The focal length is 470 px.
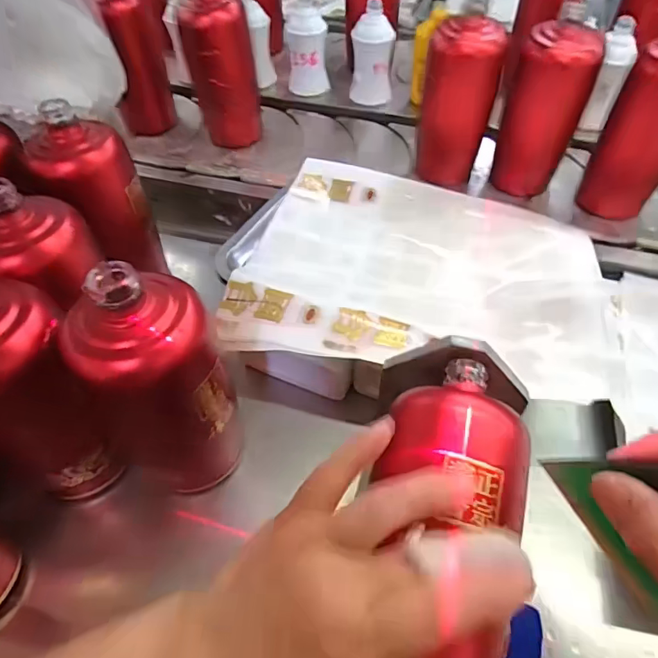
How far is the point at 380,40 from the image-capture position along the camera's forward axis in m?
0.62

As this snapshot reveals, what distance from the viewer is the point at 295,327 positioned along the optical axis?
0.39 metres

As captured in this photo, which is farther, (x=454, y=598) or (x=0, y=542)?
(x=0, y=542)

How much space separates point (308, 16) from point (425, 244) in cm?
39.9

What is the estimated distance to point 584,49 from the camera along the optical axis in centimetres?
44.8

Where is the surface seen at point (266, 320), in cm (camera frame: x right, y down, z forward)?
(-5.3, -0.8, 39.4)

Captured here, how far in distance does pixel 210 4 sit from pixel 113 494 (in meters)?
0.51

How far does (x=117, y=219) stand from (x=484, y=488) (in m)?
0.38

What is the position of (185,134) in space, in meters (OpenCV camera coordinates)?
(-0.204, -0.277, 0.669)

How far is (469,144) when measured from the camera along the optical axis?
0.55m

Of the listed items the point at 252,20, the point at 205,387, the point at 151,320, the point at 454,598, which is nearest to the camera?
the point at 454,598

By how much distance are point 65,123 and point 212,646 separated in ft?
1.29

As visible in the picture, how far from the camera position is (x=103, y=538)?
374mm

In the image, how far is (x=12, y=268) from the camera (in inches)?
12.42

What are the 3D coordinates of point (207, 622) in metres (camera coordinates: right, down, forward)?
(-0.051, 0.122, 0.195)

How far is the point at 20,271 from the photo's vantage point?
0.32 metres

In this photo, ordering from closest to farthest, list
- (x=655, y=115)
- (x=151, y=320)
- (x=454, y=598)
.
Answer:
1. (x=454, y=598)
2. (x=151, y=320)
3. (x=655, y=115)

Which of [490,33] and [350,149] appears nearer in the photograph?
[490,33]

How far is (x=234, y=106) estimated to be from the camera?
601 millimetres

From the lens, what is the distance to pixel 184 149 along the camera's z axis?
64.1cm

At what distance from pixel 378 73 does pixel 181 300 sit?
52.7cm

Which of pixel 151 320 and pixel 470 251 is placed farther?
pixel 470 251

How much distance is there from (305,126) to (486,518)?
60.1 centimetres
